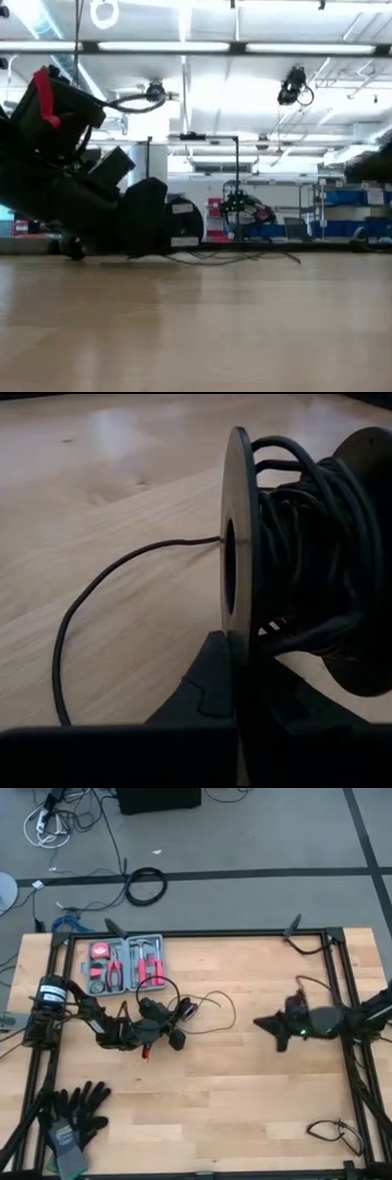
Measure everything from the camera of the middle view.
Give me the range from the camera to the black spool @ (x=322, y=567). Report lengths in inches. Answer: 3.5
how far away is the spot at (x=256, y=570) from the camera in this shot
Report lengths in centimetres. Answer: 7.6
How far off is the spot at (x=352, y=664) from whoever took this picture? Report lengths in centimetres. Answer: 9.1
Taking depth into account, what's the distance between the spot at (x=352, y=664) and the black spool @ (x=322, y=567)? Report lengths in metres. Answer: 0.027
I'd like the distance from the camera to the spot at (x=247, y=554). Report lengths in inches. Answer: 3.1
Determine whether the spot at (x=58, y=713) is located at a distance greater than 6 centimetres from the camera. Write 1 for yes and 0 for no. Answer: 1
